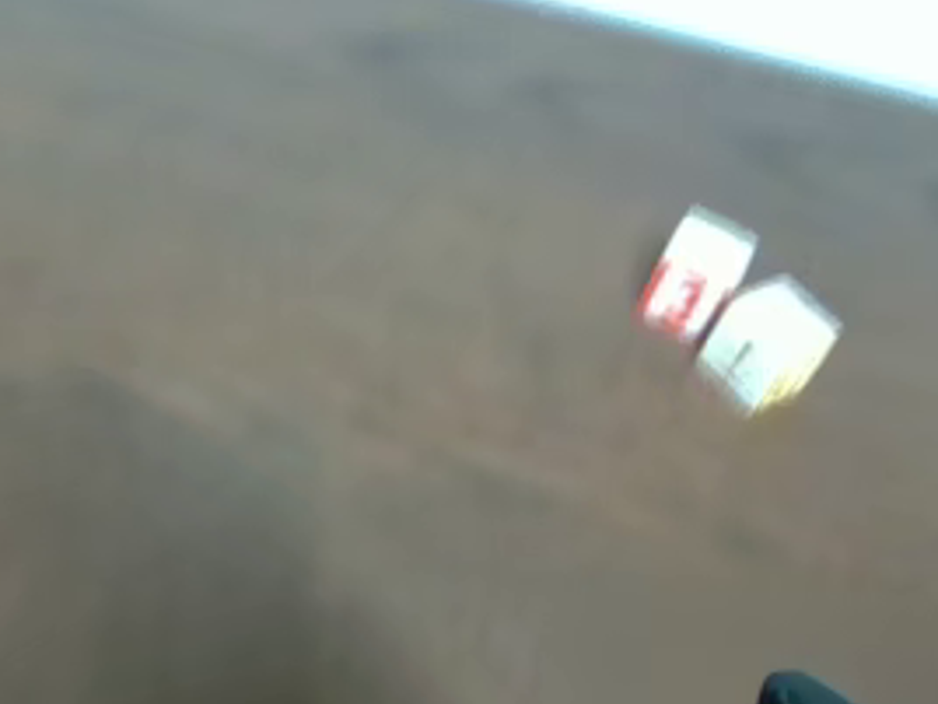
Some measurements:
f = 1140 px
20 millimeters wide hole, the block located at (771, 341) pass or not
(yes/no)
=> No
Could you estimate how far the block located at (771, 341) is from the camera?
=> 0.407 meters
